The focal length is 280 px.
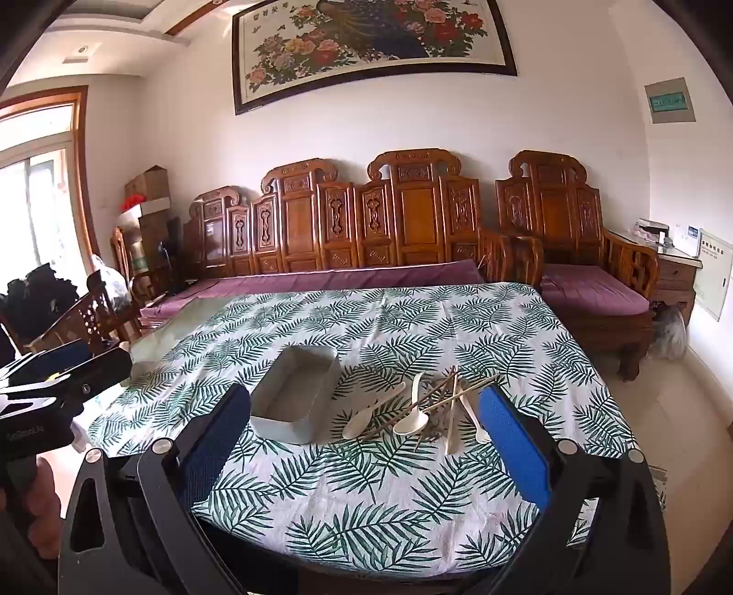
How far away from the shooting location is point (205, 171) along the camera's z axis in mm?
1688

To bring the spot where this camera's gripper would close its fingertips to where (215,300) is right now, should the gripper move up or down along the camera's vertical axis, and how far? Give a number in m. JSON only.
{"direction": "up", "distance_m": 0.070}

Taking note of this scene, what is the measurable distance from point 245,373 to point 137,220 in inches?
73.08

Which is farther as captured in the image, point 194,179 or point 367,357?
point 194,179

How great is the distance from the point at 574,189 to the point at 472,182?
65.1 cm

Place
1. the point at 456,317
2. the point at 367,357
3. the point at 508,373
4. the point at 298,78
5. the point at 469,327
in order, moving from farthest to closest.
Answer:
the point at 298,78, the point at 456,317, the point at 469,327, the point at 367,357, the point at 508,373

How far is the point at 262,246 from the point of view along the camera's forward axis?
67.94 inches

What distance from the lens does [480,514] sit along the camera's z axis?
0.257 meters

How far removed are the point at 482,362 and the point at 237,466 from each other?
0.493 meters

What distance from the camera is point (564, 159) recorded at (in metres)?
1.160

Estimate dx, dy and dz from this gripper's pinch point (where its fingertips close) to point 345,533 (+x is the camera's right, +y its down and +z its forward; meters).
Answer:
(-0.025, 0.234, 0.131)

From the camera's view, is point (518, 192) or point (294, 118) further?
point (294, 118)

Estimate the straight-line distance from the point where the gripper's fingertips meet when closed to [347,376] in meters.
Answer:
0.437

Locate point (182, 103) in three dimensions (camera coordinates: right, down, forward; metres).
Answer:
(-1.501, -1.692, 1.475)

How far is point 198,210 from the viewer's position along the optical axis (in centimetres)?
178.4

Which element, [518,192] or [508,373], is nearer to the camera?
[508,373]

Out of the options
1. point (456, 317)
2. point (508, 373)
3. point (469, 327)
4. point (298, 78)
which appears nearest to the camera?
point (508, 373)

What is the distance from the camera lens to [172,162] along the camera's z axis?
1698mm

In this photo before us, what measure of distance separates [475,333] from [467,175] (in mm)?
1161

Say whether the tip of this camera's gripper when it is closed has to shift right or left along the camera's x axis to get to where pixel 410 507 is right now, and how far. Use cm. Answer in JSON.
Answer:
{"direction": "right", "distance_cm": 5.5}

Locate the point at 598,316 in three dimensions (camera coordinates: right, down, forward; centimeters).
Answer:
(92.4, 2.8, 83.7)

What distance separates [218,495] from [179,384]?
363 millimetres

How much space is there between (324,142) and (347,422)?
1598 mm

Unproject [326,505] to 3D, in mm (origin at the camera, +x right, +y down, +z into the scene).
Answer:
(-51, 256, 302)

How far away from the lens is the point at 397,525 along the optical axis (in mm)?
266

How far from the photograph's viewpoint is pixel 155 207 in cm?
162.9

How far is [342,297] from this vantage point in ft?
3.036
